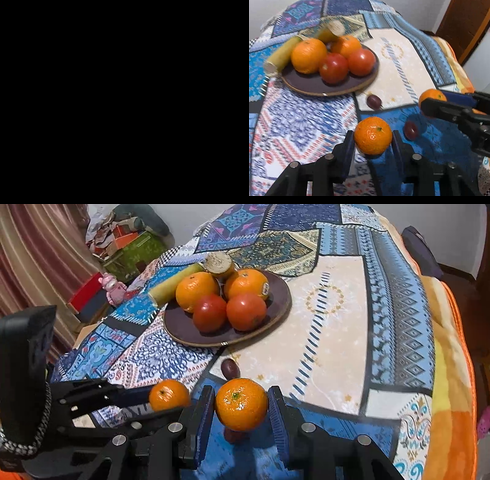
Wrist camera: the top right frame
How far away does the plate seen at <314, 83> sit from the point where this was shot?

approx. 18.6 centimeters

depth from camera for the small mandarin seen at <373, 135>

approx. 10.2 centimeters

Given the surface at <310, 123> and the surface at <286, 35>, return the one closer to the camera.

the surface at <310, 123>

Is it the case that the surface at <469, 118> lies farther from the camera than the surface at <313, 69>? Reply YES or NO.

NO

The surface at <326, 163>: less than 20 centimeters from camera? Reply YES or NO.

YES

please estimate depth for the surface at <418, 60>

approx. 26.0 centimeters

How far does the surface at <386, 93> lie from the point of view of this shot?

approx. 20.5 centimeters

